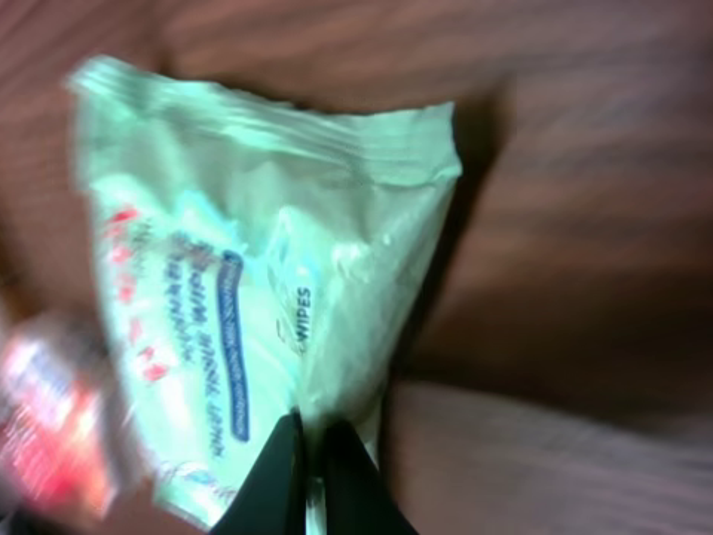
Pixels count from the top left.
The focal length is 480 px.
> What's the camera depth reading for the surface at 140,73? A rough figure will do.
105 millimeters
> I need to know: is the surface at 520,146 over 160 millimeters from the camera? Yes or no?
no
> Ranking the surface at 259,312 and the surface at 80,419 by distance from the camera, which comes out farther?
the surface at 80,419
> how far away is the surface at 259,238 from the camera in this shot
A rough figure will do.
96 millimeters
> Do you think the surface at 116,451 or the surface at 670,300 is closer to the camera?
the surface at 670,300
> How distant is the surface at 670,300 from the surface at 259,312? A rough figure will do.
74 millimeters
